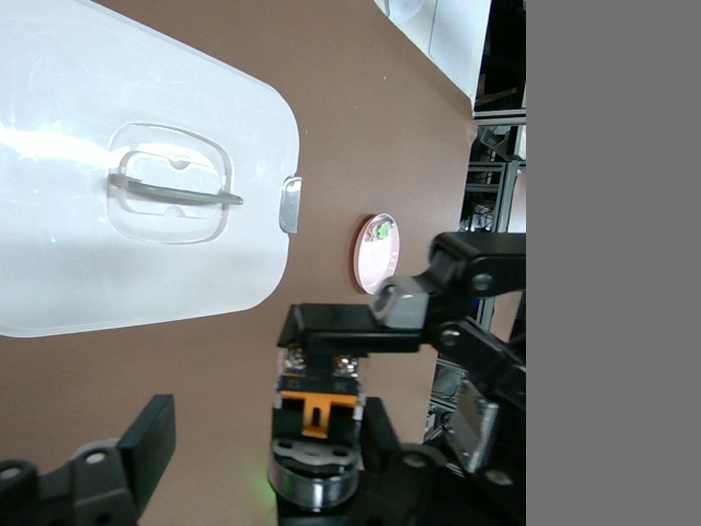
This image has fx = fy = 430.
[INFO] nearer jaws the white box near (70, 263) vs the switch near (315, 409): the switch
